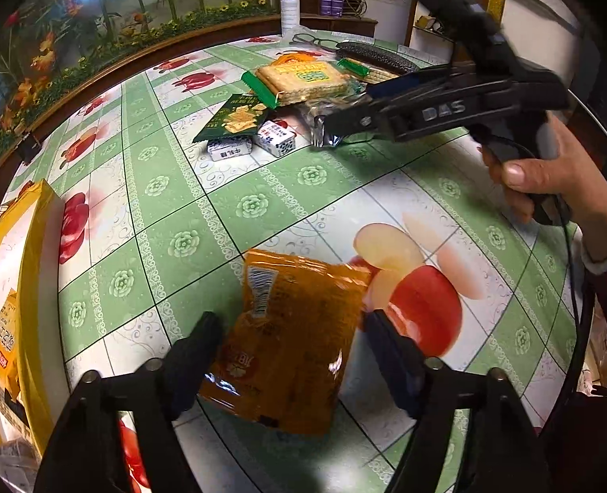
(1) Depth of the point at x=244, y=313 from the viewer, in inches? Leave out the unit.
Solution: 4.5
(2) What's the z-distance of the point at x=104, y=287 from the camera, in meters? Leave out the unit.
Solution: 0.124
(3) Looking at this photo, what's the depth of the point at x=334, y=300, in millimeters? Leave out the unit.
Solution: 115
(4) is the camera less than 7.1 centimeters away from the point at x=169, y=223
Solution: No
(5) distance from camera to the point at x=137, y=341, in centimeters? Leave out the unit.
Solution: 10.9
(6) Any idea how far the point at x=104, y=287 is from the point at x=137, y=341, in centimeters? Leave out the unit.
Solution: 5.0
